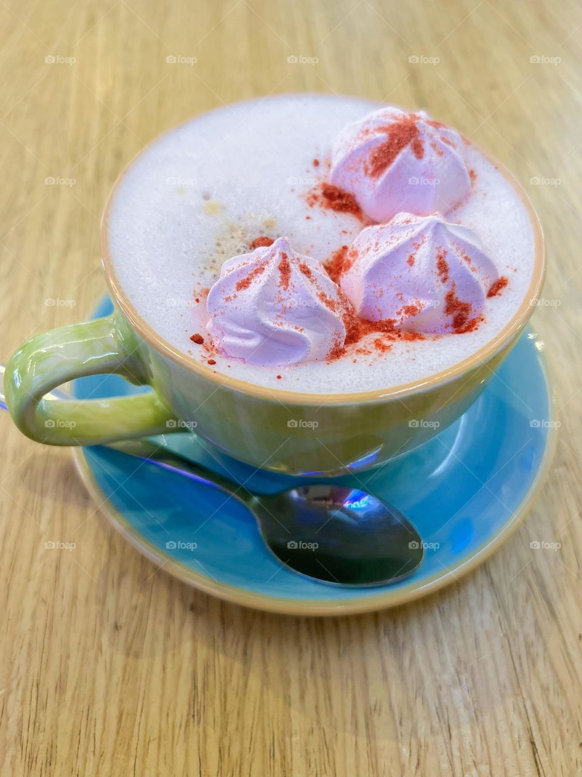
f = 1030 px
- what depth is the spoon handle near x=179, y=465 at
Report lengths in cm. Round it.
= 30
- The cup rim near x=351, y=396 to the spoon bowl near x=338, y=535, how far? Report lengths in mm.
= 53
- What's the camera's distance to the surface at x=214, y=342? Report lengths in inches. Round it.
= 10
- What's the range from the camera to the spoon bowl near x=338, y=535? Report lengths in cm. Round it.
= 28
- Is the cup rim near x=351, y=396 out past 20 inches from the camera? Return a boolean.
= False
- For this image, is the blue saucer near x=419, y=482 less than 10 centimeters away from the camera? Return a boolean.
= False
